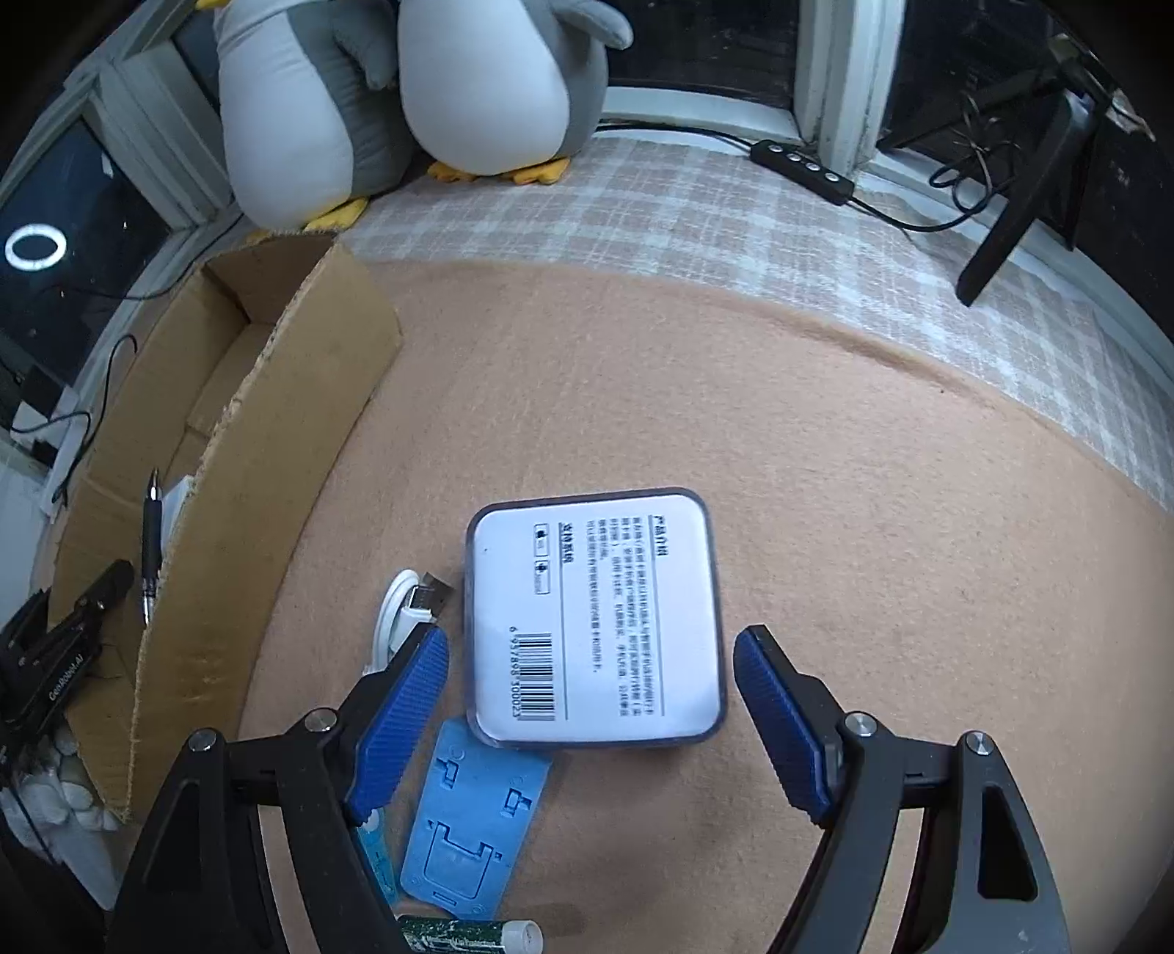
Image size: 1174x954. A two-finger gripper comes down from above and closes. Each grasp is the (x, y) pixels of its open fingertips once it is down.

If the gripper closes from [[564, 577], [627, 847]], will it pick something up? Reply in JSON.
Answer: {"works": false, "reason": "finger_hits_object"}

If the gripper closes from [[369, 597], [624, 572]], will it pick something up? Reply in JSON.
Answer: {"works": false, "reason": "finger_hits_object"}

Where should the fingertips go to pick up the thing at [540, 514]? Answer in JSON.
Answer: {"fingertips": [[456, 628], [744, 614]]}

